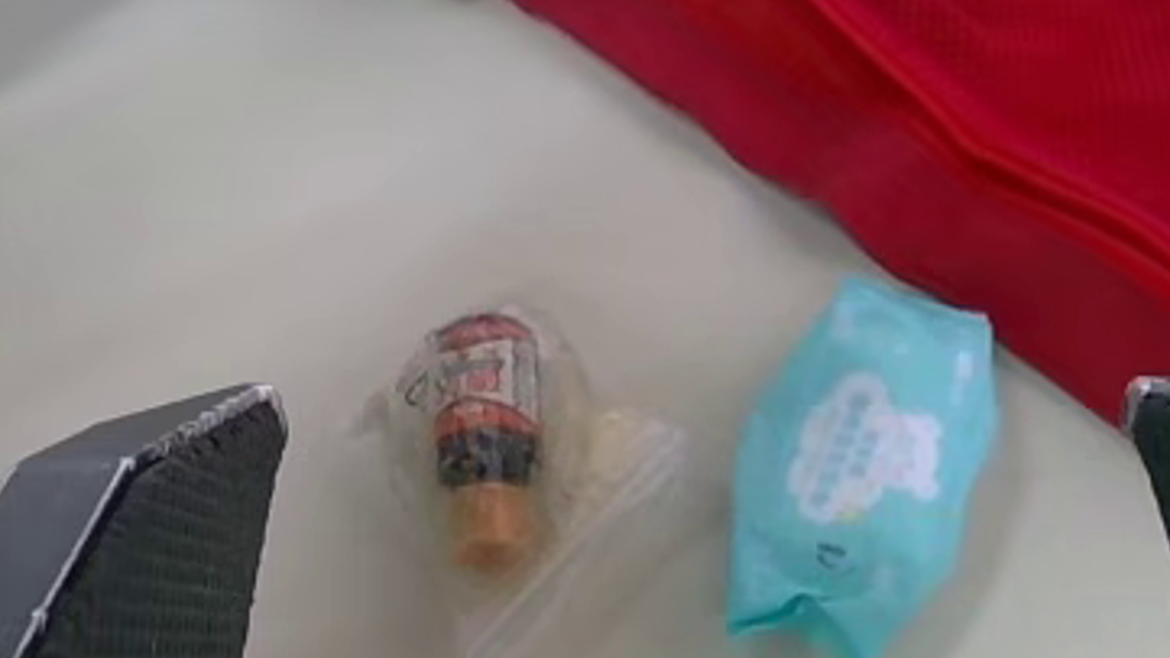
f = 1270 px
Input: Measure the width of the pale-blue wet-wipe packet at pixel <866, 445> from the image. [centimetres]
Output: 5.2 centimetres
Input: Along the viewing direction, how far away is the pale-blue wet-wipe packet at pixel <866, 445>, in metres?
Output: 0.285 metres
